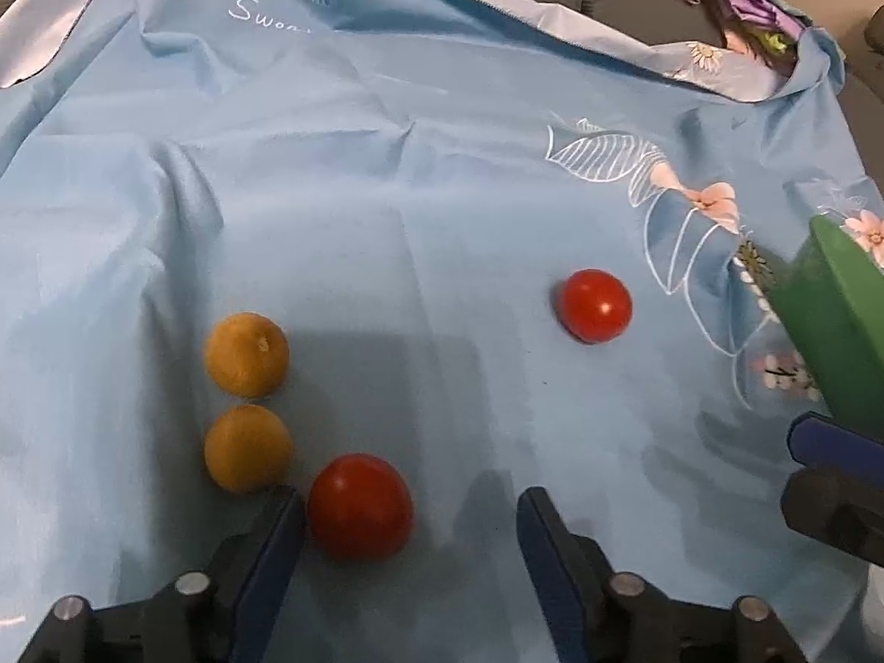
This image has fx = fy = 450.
The real width of the red tomato seen at x=357, y=504 is roughly 0.028 meters.
Of the red tomato seen at x=357, y=504 and the blue flowered cloth, the lower depth value goes to the red tomato.
The scene depth at the yellow-green fruit seen at x=247, y=444 is 0.112 meters.
